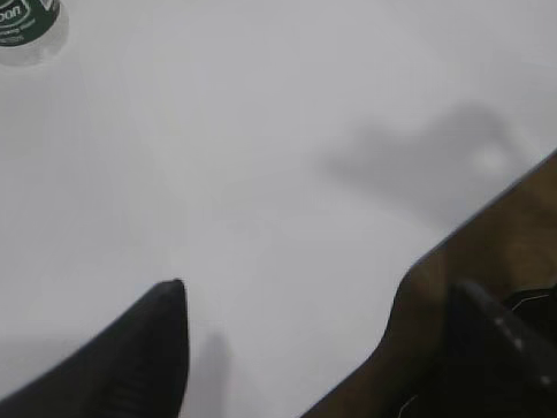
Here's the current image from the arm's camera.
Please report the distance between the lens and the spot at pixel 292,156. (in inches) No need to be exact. Roughly 15 in.
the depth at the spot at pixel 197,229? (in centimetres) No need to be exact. Roughly 36 cm.
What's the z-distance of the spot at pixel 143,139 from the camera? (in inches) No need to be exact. Roughly 15 in.
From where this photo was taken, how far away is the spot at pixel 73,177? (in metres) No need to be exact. Roughly 0.38 m.
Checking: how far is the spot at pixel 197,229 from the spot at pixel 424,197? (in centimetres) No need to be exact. Roughly 15 cm.
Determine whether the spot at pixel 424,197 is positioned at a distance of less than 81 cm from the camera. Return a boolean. True
